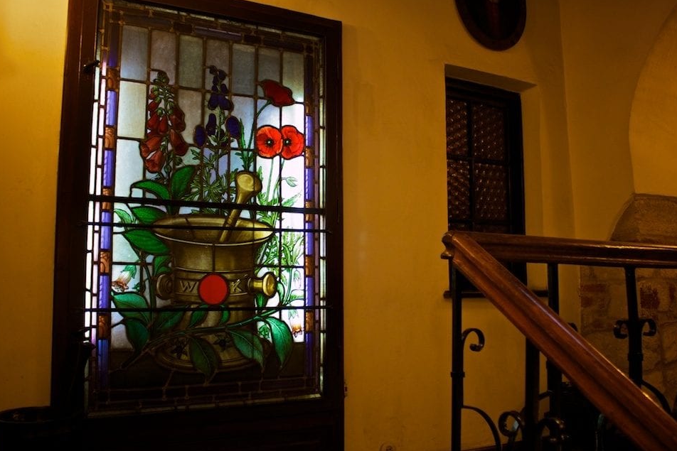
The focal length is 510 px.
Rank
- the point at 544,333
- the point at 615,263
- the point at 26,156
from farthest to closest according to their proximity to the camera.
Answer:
1. the point at 26,156
2. the point at 615,263
3. the point at 544,333

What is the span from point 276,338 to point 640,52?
2.52 meters

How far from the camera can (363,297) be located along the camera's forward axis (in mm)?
2448

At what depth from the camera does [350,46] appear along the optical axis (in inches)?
101

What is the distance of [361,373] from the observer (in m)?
2.40

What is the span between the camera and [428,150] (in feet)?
8.89

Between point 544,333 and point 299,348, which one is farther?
point 299,348

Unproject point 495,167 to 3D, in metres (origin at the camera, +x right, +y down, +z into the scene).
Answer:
(0.96, -0.35, 3.10)

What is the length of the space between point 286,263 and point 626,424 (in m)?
1.70

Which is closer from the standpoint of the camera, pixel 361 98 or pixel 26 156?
pixel 26 156

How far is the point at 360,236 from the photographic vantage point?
248 centimetres

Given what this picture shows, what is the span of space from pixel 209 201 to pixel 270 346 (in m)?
0.69

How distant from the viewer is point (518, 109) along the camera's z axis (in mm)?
3167

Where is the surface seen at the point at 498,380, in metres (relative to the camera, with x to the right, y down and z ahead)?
(0.87, 0.84, 2.74)

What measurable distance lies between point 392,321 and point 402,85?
4.03ft

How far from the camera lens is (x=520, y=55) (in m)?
3.06

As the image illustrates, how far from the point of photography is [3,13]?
1.98m

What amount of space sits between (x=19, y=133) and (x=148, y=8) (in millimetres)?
739

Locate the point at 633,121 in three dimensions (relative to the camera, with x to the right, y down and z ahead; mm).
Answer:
(1667, -587, 2853)

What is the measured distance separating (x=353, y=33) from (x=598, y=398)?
2226 mm

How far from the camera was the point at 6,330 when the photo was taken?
1.87 m

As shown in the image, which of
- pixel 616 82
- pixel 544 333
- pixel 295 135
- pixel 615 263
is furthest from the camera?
pixel 616 82

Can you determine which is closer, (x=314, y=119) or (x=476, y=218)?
(x=314, y=119)
